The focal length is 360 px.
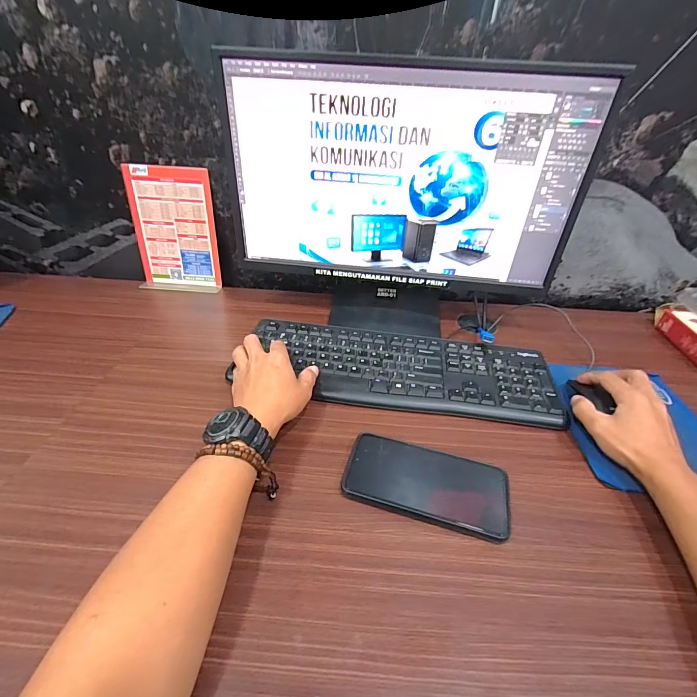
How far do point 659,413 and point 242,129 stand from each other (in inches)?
24.34

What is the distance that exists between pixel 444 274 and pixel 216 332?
38.0 centimetres

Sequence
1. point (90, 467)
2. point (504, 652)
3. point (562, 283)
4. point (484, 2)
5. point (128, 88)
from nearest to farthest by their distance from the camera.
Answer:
point (504, 652) → point (90, 467) → point (484, 2) → point (128, 88) → point (562, 283)

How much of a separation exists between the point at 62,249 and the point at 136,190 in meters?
0.24

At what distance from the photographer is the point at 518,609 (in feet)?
0.96

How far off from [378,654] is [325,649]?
0.04 meters

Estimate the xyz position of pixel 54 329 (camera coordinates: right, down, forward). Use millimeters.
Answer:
(-464, -29, 573)

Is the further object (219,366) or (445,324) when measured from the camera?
(445,324)

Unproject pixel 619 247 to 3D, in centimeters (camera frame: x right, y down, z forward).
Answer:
(49.3, -18.5, 66.1)

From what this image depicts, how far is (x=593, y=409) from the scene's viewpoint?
0.42 metres

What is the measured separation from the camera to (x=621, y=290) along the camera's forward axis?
0.71m

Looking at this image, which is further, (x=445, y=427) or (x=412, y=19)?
(x=412, y=19)

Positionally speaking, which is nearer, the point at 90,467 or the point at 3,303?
the point at 90,467

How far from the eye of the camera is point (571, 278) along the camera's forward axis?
70.7 centimetres

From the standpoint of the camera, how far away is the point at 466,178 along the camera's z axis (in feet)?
1.64

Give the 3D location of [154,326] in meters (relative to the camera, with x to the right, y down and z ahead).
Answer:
(-0.325, -0.037, 0.609)

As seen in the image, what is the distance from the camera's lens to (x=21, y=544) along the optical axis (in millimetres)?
317

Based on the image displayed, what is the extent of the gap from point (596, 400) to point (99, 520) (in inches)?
21.69

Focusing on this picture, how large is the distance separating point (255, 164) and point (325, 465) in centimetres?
43.0

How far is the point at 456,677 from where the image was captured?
0.26m

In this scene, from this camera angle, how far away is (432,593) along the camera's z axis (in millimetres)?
298

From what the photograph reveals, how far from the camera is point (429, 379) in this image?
19.20 inches

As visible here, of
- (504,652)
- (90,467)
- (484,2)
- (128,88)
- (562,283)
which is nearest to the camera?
(504,652)
